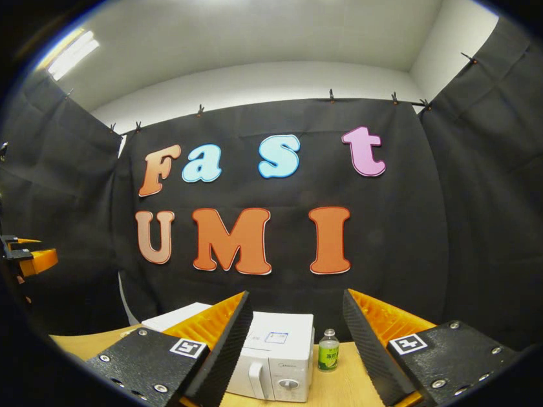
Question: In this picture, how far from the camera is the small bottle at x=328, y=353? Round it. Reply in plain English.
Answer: The distance from the camera to the small bottle at x=328, y=353 is 41 centimeters.

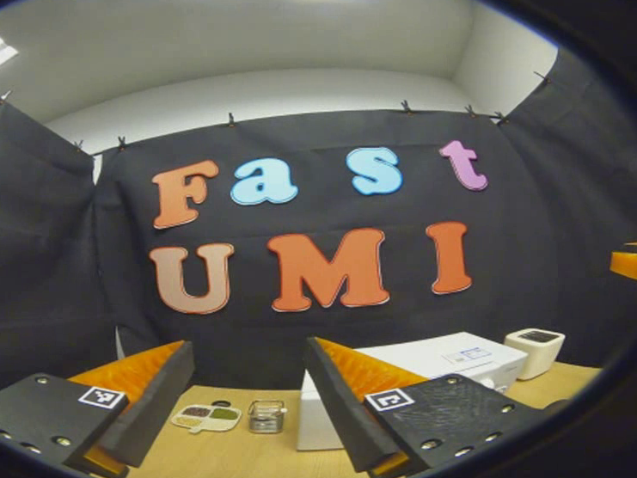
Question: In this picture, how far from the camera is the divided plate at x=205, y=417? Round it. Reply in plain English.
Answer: The distance from the camera to the divided plate at x=205, y=417 is 58 centimeters.

